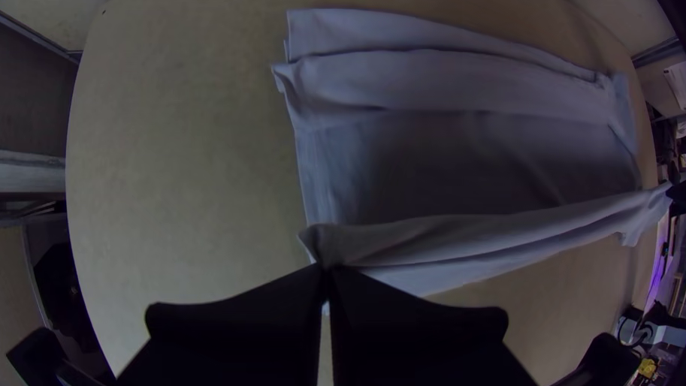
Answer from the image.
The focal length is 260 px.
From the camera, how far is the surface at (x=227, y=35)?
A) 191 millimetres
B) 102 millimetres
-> A) 191 millimetres
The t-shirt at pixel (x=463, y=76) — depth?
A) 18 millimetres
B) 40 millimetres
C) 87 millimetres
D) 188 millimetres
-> D) 188 millimetres
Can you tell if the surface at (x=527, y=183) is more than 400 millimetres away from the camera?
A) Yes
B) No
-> B) No
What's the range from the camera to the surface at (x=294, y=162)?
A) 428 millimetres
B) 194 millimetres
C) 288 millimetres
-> B) 194 millimetres
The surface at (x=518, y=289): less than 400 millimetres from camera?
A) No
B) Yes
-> B) Yes
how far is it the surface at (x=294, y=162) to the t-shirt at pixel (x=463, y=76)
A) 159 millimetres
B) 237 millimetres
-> A) 159 millimetres
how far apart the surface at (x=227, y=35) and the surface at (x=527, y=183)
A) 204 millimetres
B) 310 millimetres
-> B) 310 millimetres
